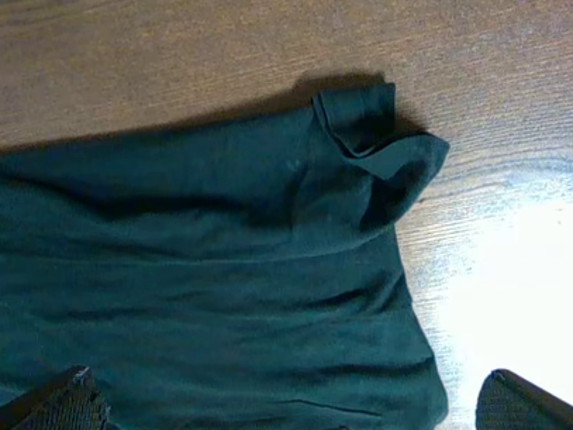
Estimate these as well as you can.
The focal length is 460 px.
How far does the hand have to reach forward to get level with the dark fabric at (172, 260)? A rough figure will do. 22 centimetres forward.
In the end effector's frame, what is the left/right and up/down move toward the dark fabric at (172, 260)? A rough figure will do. The gripper should go 9 centimetres to the left and 9 centimetres down.
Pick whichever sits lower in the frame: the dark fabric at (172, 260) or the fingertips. In the frame, the fingertips appear lower than the dark fabric at (172, 260).
